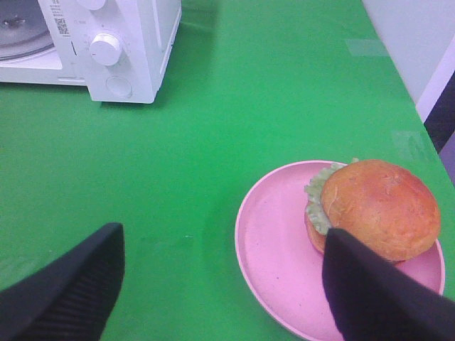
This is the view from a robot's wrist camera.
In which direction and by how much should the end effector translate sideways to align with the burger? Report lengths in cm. 13.4 cm right.
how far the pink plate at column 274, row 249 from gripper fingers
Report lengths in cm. 27.3 cm, roughly.
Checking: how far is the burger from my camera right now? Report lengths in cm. That's 31.2 cm.
